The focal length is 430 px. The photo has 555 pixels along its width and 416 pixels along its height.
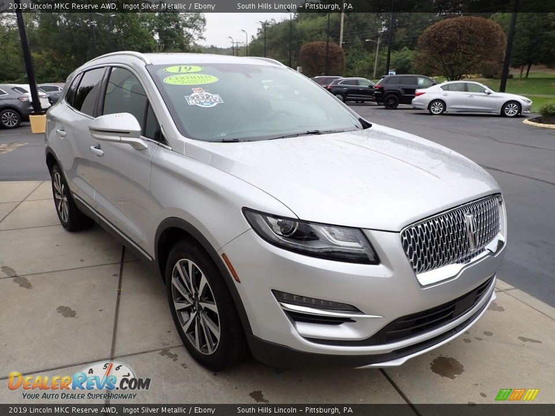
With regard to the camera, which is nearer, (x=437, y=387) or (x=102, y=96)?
(x=437, y=387)

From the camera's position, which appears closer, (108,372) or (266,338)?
(266,338)

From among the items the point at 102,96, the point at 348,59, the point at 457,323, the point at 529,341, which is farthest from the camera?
the point at 348,59

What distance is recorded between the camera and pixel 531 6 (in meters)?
51.6

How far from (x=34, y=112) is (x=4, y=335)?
12849 millimetres

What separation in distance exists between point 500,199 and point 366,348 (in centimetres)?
133

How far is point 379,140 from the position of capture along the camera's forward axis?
297 cm

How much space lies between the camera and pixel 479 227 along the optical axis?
2.28 meters

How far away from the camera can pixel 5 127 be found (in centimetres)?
1477

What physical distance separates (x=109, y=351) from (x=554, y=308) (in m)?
3.16

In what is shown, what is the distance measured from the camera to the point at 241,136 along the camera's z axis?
278 cm

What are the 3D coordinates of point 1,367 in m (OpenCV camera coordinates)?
(-1.64, 0.95, 2.55)

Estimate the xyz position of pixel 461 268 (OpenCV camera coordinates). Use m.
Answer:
(0.90, 0.30, 2.10)

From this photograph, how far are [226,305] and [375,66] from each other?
6466 cm

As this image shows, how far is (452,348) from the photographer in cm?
272

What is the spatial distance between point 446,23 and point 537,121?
16.2 metres

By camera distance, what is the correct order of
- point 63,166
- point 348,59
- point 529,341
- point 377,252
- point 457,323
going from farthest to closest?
point 348,59 → point 63,166 → point 529,341 → point 457,323 → point 377,252

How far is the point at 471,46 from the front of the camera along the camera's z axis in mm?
27578

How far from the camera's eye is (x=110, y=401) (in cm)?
231

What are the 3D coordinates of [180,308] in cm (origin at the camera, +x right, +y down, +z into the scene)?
(-59, 61, 261)

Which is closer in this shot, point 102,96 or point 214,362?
point 214,362

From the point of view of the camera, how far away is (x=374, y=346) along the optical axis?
76.8 inches

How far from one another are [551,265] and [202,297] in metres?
3.23
